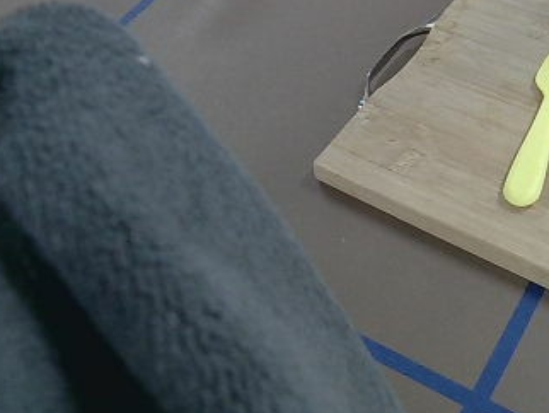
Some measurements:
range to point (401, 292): 45.7 cm
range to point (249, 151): 54.7 cm
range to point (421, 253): 47.2 cm
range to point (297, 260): 16.1 cm
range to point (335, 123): 55.0 cm
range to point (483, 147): 49.6 cm
